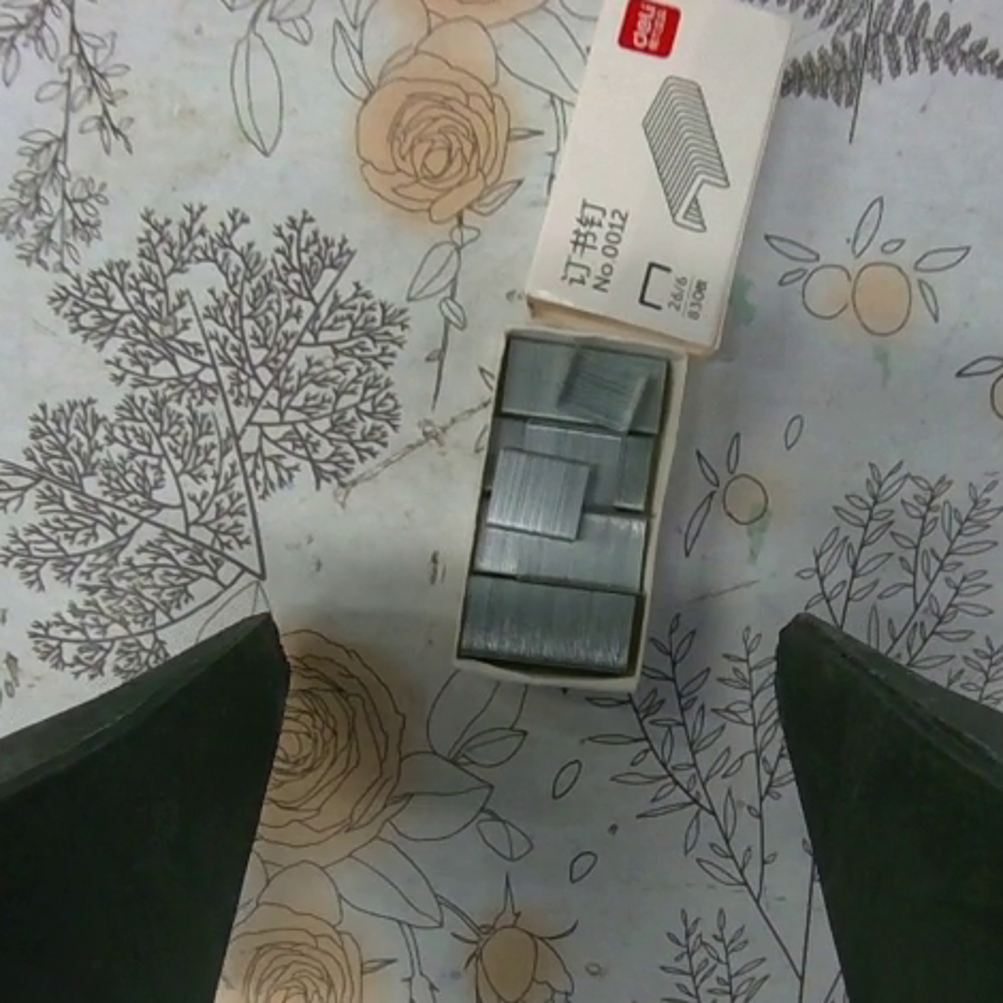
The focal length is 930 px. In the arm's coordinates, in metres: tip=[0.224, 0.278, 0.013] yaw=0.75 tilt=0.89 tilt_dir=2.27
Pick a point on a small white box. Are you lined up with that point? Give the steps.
Small white box: at (632, 272)
Where the gripper would land if lowered straight down: (526, 636)
Error right in the image ~ 0.016 m
Error up in the image ~ 0.056 m
Image right, in the arm's axes = (cos(yaw), sin(yaw)) = (cos(0.75), sin(0.75)) = (0.732, 0.682)
Image up, in the arm's axes = (-sin(yaw), cos(yaw)) = (-0.682, 0.732)
Move = error right * image right + error up * image up = 0.016 * (0.732, 0.682) + 0.056 * (-0.682, 0.732) = (-0.026, 0.052) m
New position = tip + move = (0.224, 0.278) + (-0.026, 0.052) = (0.198, 0.330) m
Distance to move = sqrt((-0.026)**2 + 0.052**2) = 0.058 m
Lined up (within 0.02 m)? 0.058 >= 0.02, so no
